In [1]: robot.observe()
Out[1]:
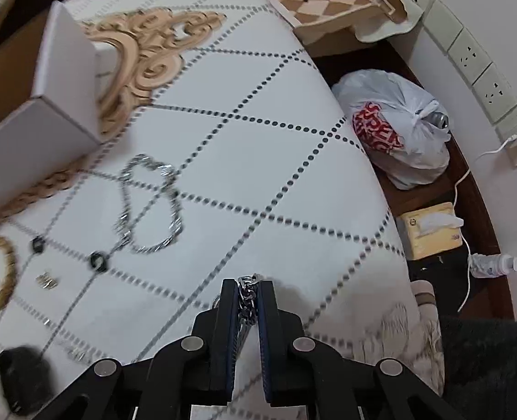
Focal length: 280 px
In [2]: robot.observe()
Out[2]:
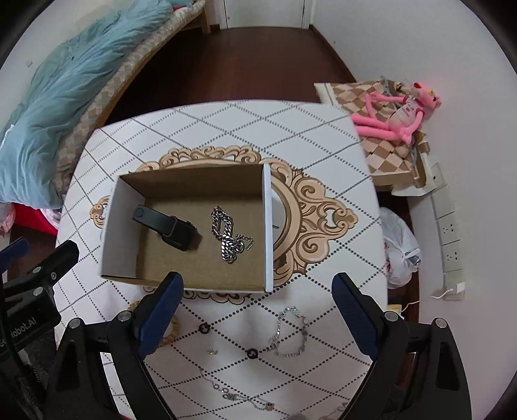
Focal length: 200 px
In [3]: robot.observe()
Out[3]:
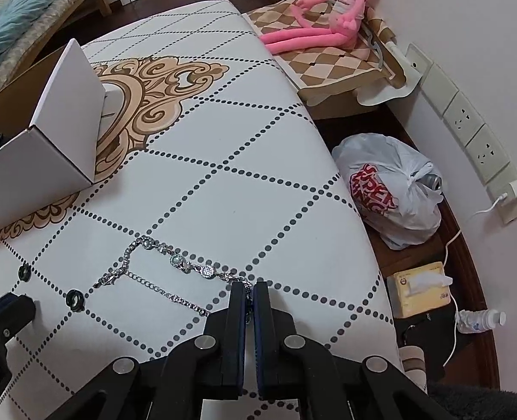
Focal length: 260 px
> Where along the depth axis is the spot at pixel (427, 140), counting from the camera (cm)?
Approx. 53.9 cm
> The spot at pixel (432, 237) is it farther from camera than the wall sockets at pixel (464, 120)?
Yes
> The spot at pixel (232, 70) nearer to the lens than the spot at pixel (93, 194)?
No
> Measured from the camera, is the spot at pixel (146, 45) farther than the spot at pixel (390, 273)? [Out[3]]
No
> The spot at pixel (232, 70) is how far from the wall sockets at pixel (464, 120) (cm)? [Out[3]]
Approx. 48.7 cm
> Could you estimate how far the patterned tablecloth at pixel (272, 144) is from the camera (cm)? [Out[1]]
Approx. 16.6 cm
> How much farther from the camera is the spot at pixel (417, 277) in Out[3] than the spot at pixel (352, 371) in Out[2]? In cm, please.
26.6 cm
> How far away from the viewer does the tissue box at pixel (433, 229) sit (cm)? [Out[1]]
Approx. 47.8 cm
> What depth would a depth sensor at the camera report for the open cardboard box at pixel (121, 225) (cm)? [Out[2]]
Approx. 19.7 cm
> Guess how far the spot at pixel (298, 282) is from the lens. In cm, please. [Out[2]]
Approx. 22.0 cm
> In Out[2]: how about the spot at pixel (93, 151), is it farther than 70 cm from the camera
No
